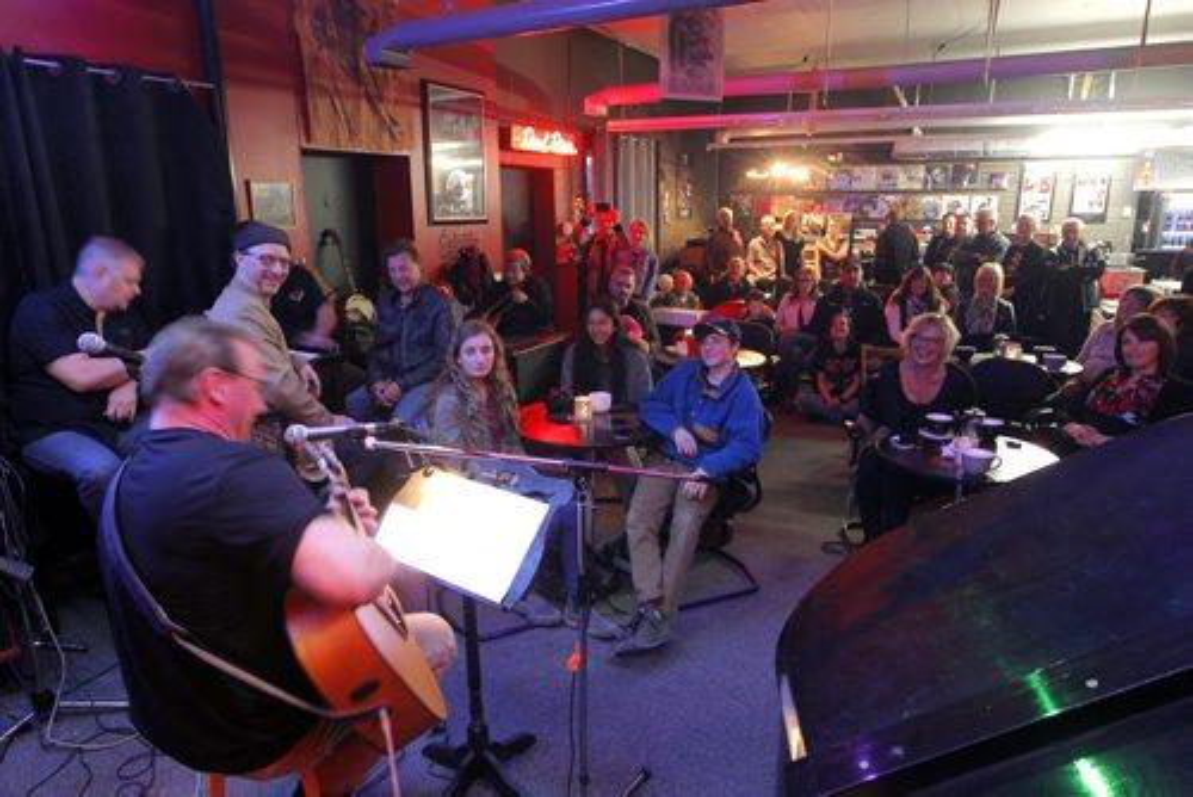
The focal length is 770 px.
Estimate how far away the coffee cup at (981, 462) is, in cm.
310.9
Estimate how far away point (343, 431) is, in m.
1.772
